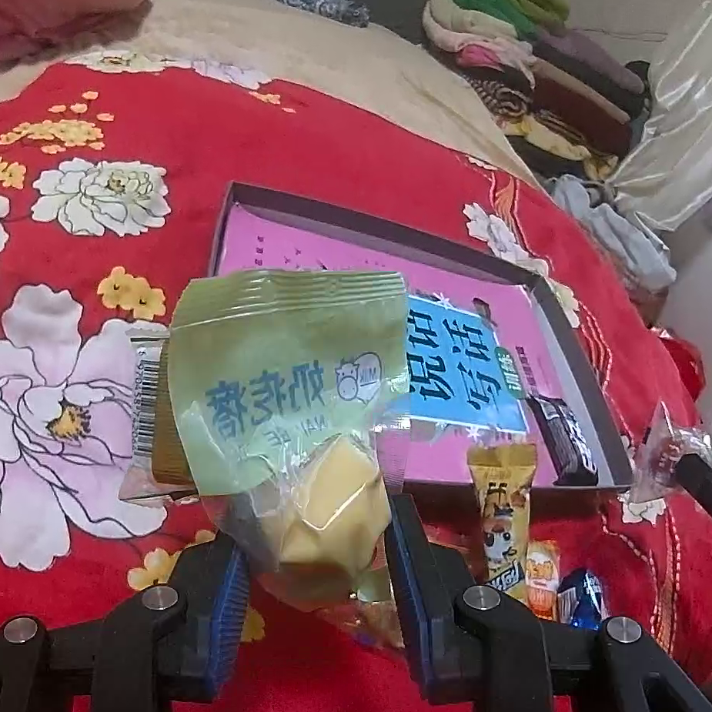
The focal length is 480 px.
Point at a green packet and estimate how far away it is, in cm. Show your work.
Location: (282, 363)
Edge pixels: (286, 271), (290, 473)
Apparent size = √((290 - 286)² + (473 - 271)²) = 202 px
Physical size ≈ 4.5 cm
Distance = focal length × physical size / apparent size = 480 × 4.5 / 202 = 10.7 cm
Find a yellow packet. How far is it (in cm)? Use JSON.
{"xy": [499, 471], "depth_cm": 21.7}
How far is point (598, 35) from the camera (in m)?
1.496
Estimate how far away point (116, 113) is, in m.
0.375
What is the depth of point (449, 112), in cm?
85.5
